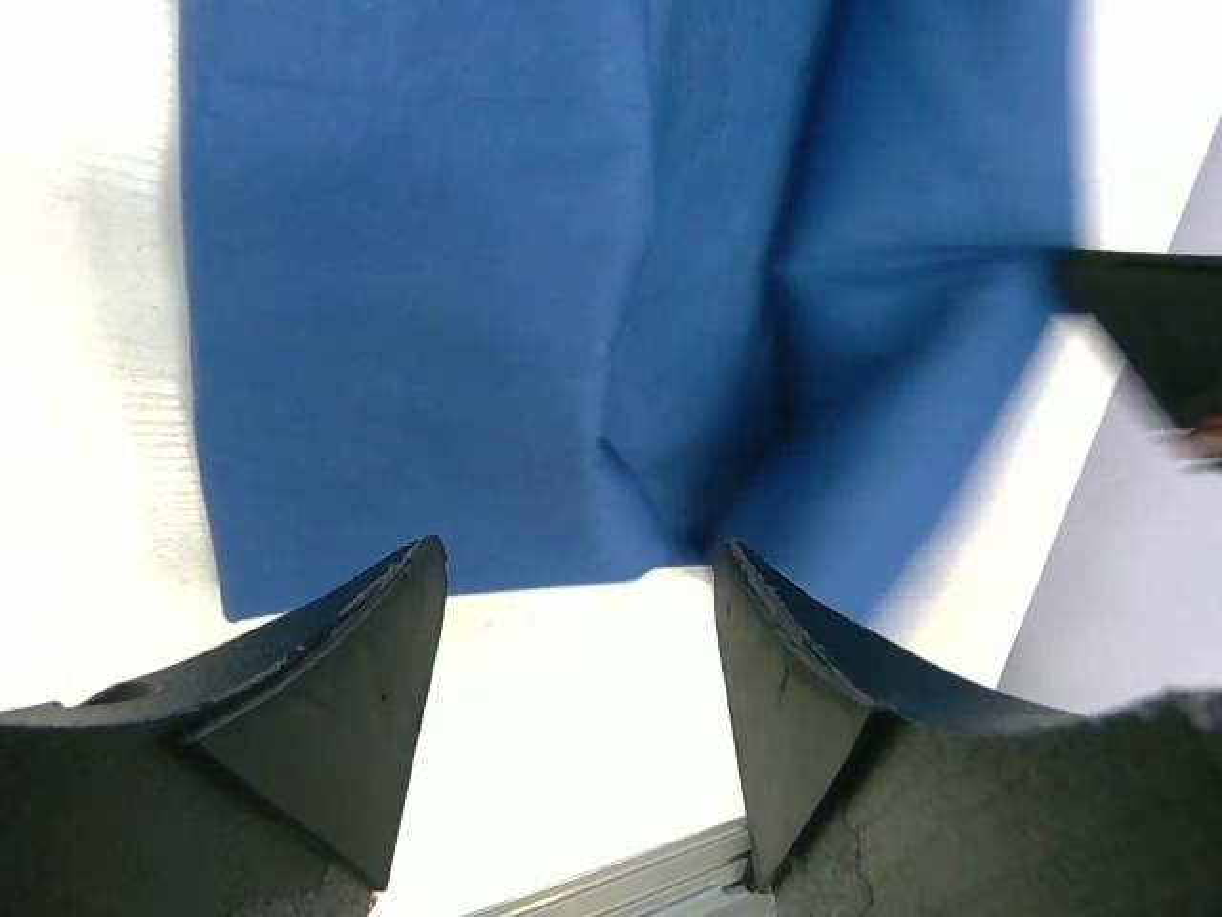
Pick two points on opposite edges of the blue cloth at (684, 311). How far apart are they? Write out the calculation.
Physical size ≈ 30.1 cm
Opposite edges: (191, 311), (1054, 311)
Size in pixels = 1054 − 191 = 863 px
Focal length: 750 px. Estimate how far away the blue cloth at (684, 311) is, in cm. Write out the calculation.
Depth = focal length × physical size ÷ size in pixels = 750 × 30.1 ÷ 863 = 26.2 cm
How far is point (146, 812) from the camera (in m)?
0.06
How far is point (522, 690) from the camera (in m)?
0.39
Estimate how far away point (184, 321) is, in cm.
24.6
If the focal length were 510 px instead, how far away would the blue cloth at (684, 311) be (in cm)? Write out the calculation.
Depth = focal length × physical size ÷ size in pixels = 510 × 30.1 ÷ 863 = 17.8 cm
